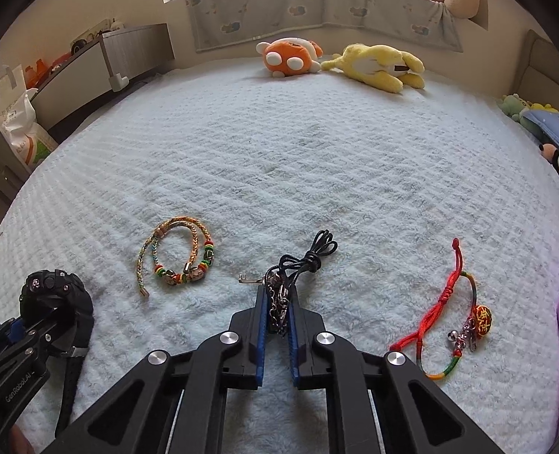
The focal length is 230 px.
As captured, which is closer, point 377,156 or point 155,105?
point 377,156

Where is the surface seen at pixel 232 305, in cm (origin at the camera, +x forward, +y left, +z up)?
(11.9, 2.6, -4.3)

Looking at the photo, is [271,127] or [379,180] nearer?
[379,180]

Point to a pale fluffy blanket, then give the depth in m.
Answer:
[274,155], 0.212 m

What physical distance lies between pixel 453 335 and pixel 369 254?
7.6cm

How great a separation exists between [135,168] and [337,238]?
235mm

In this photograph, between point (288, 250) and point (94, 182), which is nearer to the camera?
point (288, 250)

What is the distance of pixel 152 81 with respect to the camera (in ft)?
2.135

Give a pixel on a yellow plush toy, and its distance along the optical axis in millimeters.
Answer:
(378, 68), 359 millimeters

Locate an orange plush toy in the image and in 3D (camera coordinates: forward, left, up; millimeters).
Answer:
(291, 59), at (397, -27, 366)

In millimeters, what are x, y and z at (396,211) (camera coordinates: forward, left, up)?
(159, -90, 13)

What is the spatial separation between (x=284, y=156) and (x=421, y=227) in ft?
0.449

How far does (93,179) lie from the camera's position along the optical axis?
0.229 m

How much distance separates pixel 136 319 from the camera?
0.370 feet

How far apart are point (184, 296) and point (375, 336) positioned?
110 mm

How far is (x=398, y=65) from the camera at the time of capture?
1.286ft

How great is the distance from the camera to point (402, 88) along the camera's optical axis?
369 millimetres

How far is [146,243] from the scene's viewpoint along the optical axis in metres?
0.145

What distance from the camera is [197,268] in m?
0.132

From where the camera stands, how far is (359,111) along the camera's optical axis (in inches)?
11.20
